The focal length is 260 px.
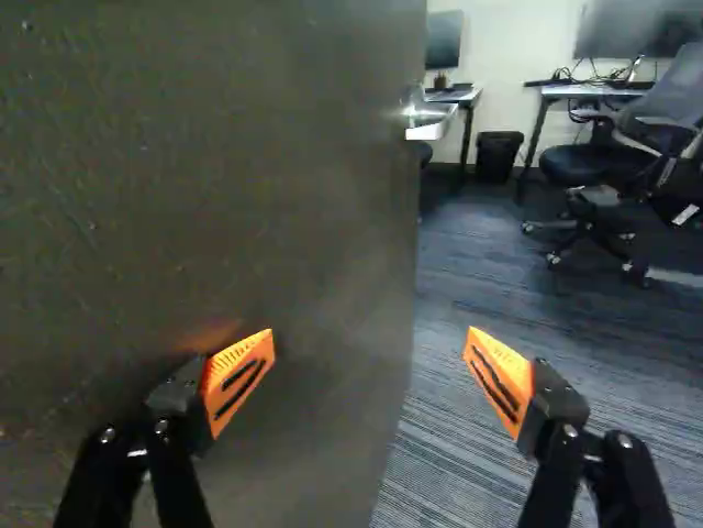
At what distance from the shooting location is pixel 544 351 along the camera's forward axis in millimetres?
1128

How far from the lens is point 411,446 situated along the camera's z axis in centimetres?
91.9

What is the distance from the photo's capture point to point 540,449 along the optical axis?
0.106 meters

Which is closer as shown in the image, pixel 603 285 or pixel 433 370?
pixel 433 370

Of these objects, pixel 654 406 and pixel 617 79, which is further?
pixel 617 79

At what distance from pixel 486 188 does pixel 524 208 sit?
1.432 feet

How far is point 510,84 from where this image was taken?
6.908ft

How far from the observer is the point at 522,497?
2.554 ft

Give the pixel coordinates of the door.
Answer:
(219,199)

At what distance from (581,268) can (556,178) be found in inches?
21.01

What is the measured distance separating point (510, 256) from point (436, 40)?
1.810 metres

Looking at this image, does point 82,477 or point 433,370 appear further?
point 433,370

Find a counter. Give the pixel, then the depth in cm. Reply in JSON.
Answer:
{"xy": [592, 91], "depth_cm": 162.5}

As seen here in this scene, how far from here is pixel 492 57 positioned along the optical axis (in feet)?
6.748

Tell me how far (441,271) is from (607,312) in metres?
0.809

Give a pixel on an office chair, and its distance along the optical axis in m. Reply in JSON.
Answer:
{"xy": [583, 165], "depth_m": 1.294}

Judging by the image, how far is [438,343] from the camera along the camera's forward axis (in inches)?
47.85

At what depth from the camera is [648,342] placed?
1.097 metres

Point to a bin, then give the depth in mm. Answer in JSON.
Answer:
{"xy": [499, 153], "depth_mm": 2244}

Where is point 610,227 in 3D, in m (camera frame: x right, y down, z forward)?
(1.616, -0.304, 1.675)

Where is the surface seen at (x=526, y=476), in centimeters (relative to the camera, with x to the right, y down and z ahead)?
(52.4, 64.3, 81.6)

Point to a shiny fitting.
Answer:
(414, 110)
